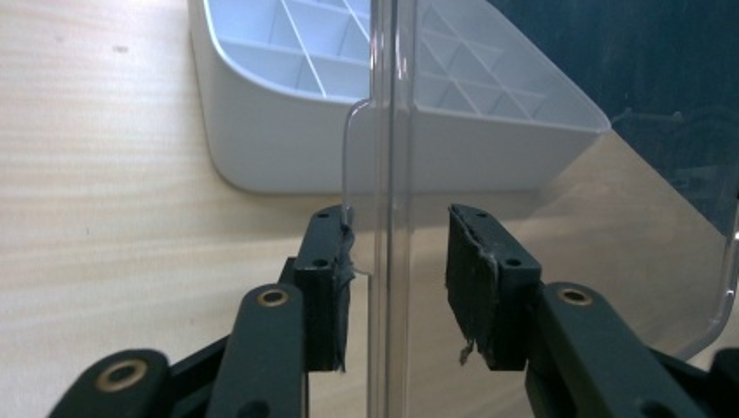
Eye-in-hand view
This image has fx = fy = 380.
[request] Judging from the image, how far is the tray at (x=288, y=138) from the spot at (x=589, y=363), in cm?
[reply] around 16.9 centimeters
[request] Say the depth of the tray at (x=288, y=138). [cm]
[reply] around 19.4 centimeters
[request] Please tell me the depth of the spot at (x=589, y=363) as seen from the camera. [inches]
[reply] around 2.1 inches
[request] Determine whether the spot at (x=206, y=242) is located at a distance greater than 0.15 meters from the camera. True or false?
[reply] true
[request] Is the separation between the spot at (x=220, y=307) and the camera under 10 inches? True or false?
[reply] true
